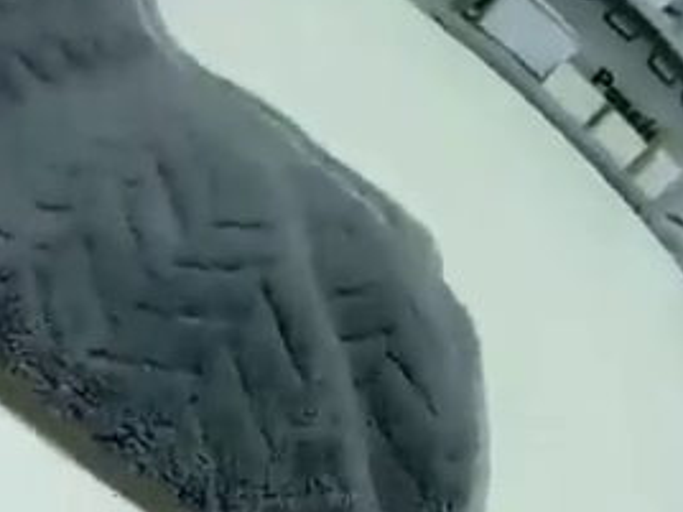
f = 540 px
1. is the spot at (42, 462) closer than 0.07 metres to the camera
no
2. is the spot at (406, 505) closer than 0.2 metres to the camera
yes
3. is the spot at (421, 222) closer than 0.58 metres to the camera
yes
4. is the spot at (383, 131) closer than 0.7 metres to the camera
yes
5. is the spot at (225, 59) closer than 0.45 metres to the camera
yes
